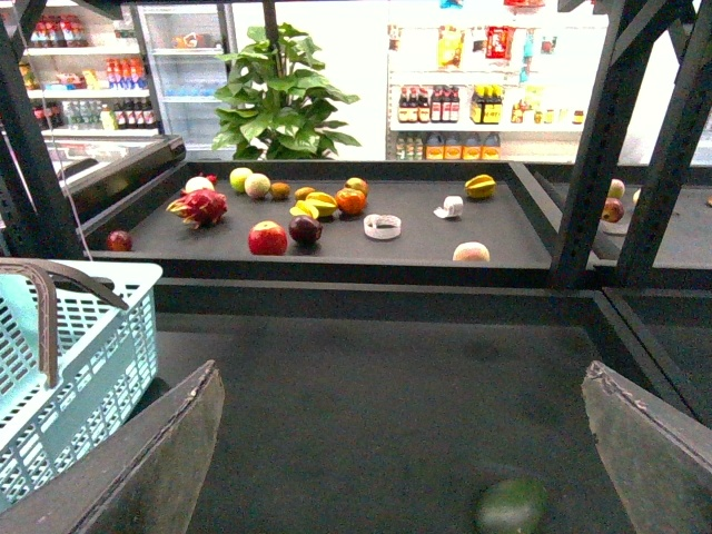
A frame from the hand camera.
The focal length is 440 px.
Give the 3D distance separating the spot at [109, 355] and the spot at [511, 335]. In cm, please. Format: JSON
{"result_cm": 64.6}
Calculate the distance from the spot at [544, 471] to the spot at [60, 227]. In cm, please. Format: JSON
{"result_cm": 95.3}
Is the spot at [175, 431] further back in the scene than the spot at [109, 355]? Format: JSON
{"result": false}
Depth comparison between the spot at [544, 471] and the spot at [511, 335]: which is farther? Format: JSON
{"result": "spot at [511, 335]"}
